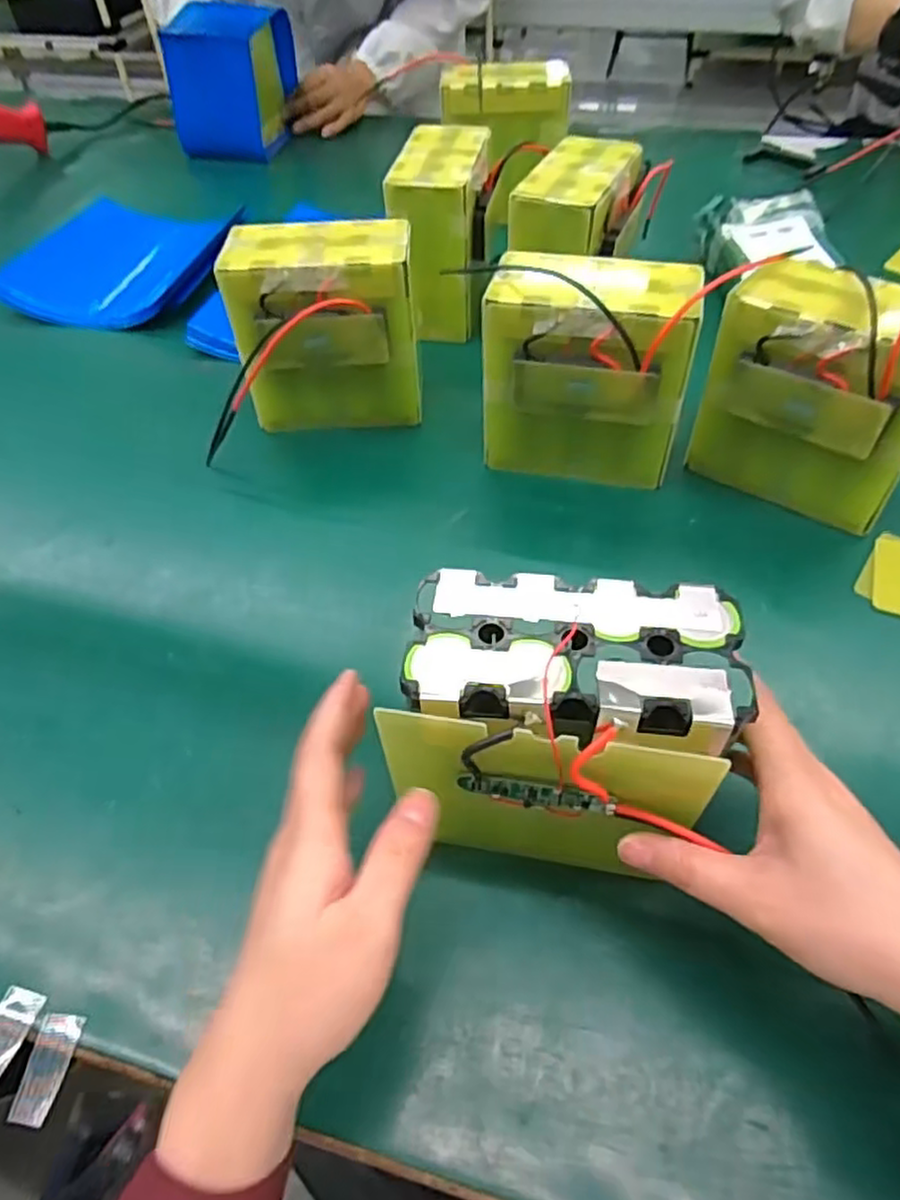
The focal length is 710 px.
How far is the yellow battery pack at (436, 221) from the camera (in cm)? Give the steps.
Opposite edges: (437, 125), (429, 341)
Physical size: about 20.9 cm
Apparent size = sqrt((437 - 429)^2 + (341 - 125)^2) = 216 px
Distance from the camera = focal length * physical size / apparent size = 710 * 20.9 / 216 = 68.7 cm
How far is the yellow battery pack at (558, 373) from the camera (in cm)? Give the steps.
Opposite edges: (592, 257), (592, 483)
Physical size: about 16.9 cm
Apparent size = 483 - 257 = 226 px
Distance from the camera = focal length * physical size / apparent size = 710 * 16.9 / 226 = 53.1 cm
